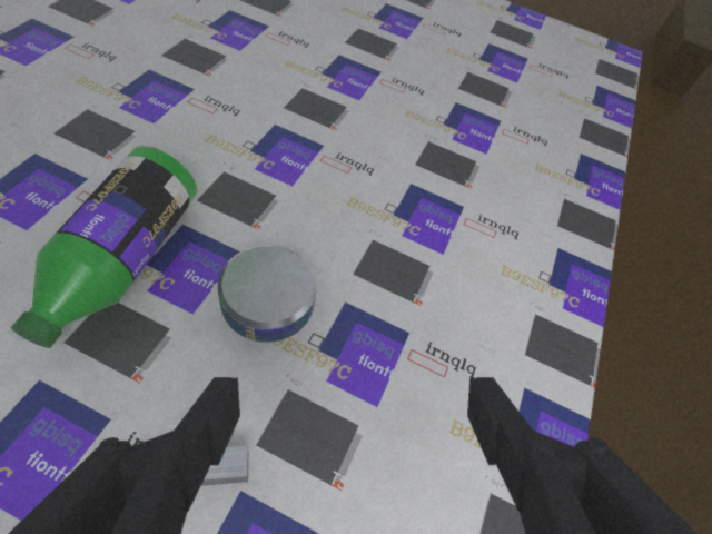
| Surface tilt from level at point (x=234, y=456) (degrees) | 0 |
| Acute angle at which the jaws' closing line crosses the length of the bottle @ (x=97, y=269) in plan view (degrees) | 72 |
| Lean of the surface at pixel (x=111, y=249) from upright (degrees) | 48 |
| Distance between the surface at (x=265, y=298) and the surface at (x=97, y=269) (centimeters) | 13 |
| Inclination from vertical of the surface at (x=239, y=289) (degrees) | 90 |
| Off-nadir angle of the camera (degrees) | 35 |
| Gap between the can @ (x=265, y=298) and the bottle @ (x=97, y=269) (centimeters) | 6 |
